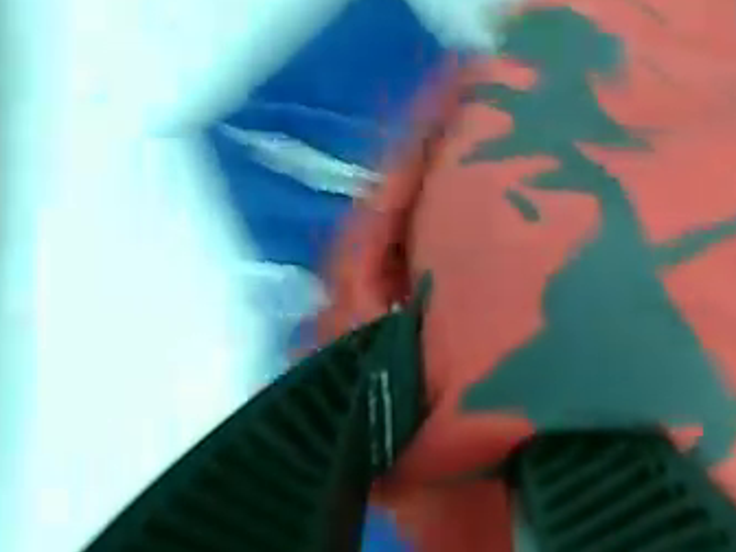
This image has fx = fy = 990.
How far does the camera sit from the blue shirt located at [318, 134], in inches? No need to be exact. Somewhere near 14in.
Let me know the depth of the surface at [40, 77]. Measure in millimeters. 420mm, roughly.
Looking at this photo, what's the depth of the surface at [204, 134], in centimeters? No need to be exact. The depth is 38cm.
